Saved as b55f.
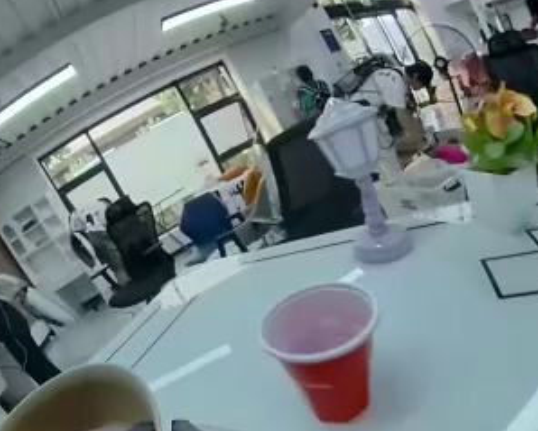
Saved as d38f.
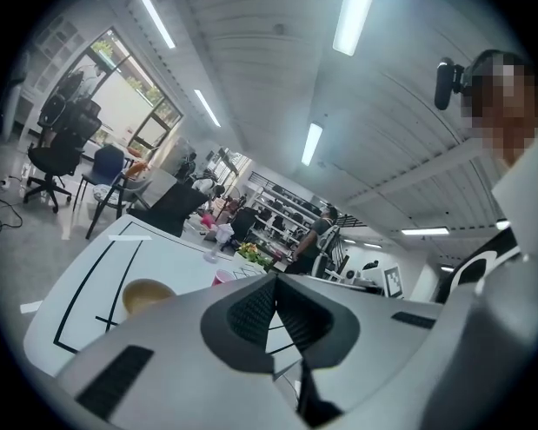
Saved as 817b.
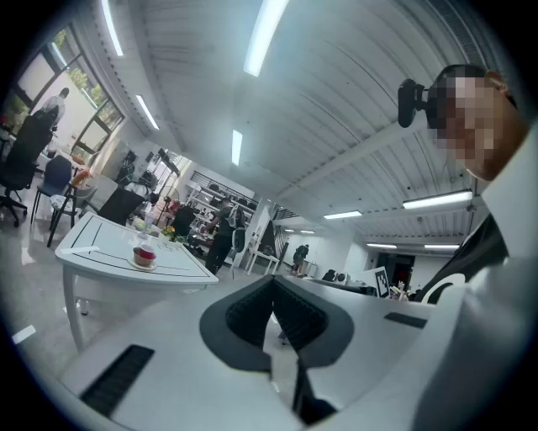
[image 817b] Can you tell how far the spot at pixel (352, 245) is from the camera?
443 centimetres
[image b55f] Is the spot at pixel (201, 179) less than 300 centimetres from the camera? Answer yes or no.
No
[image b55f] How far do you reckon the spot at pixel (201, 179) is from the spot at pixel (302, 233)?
357 centimetres
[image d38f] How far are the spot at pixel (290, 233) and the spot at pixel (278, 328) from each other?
322 centimetres
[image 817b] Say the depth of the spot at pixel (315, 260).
525 centimetres
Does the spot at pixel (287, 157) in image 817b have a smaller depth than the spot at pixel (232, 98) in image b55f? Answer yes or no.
Yes
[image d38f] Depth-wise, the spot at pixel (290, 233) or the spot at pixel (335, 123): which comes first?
The spot at pixel (335, 123)
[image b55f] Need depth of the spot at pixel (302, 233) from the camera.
122 centimetres
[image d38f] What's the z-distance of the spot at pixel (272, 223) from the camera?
357 centimetres
